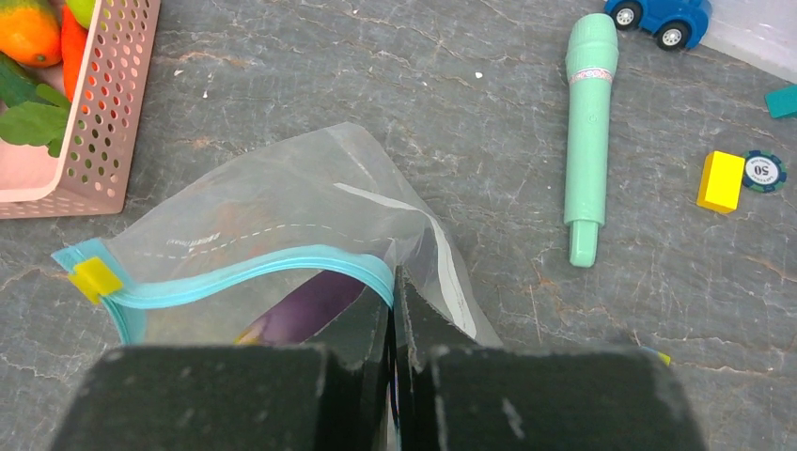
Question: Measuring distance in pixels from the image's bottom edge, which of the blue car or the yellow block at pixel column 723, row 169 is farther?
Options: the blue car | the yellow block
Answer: the blue car

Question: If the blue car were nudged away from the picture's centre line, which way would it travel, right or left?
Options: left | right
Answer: right

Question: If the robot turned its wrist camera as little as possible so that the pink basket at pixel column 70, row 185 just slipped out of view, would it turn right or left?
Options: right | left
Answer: right

